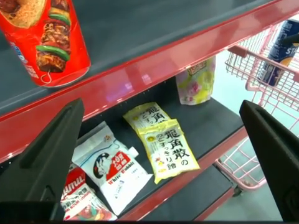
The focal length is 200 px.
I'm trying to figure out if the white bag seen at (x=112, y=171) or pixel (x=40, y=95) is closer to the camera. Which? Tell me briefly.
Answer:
For the white bag seen at (x=112, y=171) versus pixel (x=40, y=95), closer to the camera is pixel (x=40, y=95).
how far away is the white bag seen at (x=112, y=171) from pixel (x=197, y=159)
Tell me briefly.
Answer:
Measured point to point, pixel (x=197, y=159) and the white bag seen at (x=112, y=171) are 25.3 cm apart.
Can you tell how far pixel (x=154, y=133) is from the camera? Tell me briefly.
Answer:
The distance between the lens and pixel (x=154, y=133) is 66.4 cm.
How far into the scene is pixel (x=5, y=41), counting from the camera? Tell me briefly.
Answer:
The range from the camera to pixel (x=5, y=41) is 31.3 cm.
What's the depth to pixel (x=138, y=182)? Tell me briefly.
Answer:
Pixel (x=138, y=182) sits 55.6 cm from the camera.
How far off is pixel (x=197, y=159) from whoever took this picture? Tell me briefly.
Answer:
The z-distance from the camera to pixel (x=197, y=159) is 61.4 cm.
